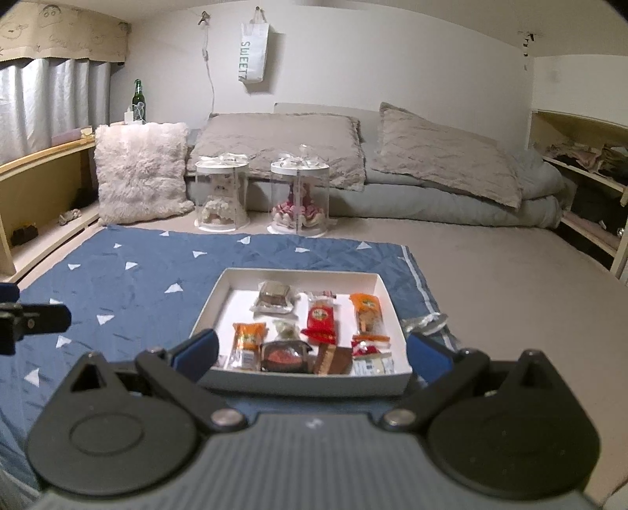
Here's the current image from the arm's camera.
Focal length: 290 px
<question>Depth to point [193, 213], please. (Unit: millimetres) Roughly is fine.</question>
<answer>1012 millimetres.</answer>
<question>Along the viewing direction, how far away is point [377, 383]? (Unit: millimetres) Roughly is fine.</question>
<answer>357 millimetres.</answer>
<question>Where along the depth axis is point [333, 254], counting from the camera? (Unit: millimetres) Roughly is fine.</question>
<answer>747 millimetres.</answer>
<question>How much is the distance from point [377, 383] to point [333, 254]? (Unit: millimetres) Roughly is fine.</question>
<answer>433 millimetres.</answer>
